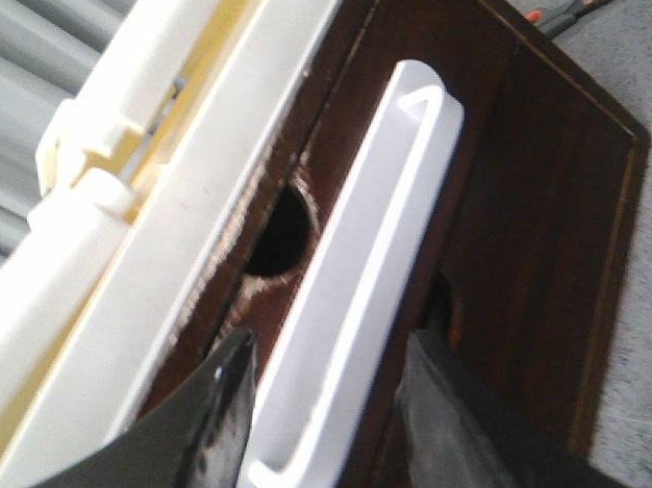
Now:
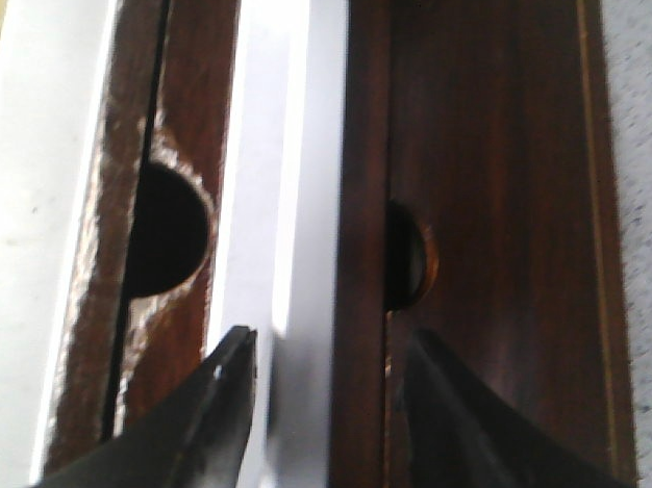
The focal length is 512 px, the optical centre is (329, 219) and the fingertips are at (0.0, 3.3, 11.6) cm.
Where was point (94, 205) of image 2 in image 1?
[246, 201]
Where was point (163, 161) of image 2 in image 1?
[296, 186]
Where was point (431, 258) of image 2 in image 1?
[457, 330]
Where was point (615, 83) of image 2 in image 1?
[637, 246]
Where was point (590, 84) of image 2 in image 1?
[617, 238]
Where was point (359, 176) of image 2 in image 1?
[425, 247]
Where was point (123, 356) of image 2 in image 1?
[229, 312]
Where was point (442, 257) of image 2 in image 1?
[465, 331]
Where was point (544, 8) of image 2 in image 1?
[597, 169]
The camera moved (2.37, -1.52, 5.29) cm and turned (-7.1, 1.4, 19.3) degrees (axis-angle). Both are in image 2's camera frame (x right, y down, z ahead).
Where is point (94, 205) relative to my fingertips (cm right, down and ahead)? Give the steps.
Match in image 1: (246, 201)
Lens distortion: small
Without the rotation = (246, 201) rotated by (7.1, -1.4, -19.3) degrees = (221, 169)
Shift in x = 221 - 94 = 127 px
Pixels from centre = 221 - 329 = -108 px
Depth = (focal length · move right - pixels from centre · move ahead) / shift = (512 · 2.37 - (-108) · 5.29) / 127 = (1213.44 - (-571.32)) / 127 = 1784.76 / 127 = 14.1 cm
Right of the camera = (x - centre x) · depth / focal length = (94 - 329) · 14.1 / 512 = -6.5 cm
Down from the camera = (y - centre y) · depth / focal length = (205 - 219) · 14.1 / 512 = -0.4 cm
From the fingertips = (right, down, depth) - fingertips = (-6.5, -0.4, 14.1) - (0.0, 3.3, 11.6) = (-6.5, -3.7, 2.5) cm
Is that point where the fingertips would close? no
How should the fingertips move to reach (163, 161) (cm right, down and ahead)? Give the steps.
Match in image 1: (296, 186)
Lens distortion: small
Without the rotation = (296, 186) rotated by (7.1, -1.4, -19.3) degrees = (263, 138)
Shift in x = 263 - 163 = 100 px
Pixels from centre = 263 - 329 = -66 px
Depth = (focal length · move right - pixels from centre · move ahead) / shift = (512 · 2.37 - (-66) · 5.29) / 100 = (1213.44 - (-349.14)) / 100 = 1562.58 / 100 = 15.6 cm
Right of the camera = (x - centre x) · depth / focal length = (163 - 329) · 15.6 / 512 = -5.1 cm
Down from the camera = (y - centre y) · depth / focal length = (161 - 219) · 15.6 / 512 = -1.8 cm
From the fingertips = (right, down, depth) - fingertips = (-5.1, -1.8, 15.6) - (0.0, 3.3, 11.6) = (-5.1, -5.1, 4.0) cm
Is that point where the fingertips would close? no
